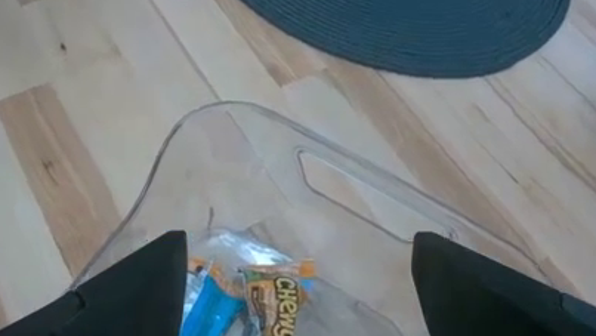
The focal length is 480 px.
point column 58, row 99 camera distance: 12.0 inches
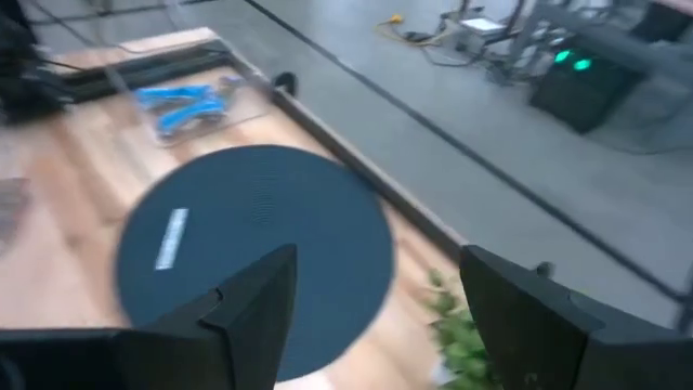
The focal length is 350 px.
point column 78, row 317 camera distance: 15.6 inches
